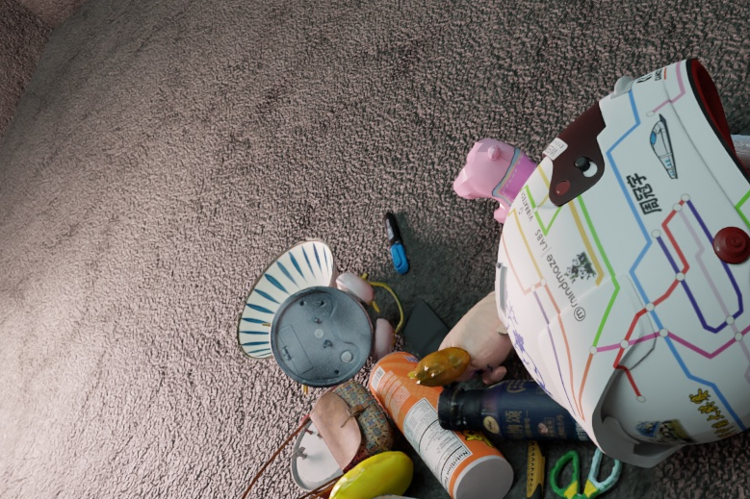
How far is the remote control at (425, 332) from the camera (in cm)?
100.0
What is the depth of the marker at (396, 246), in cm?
114.5
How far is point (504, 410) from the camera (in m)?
0.78
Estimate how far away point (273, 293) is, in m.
1.11
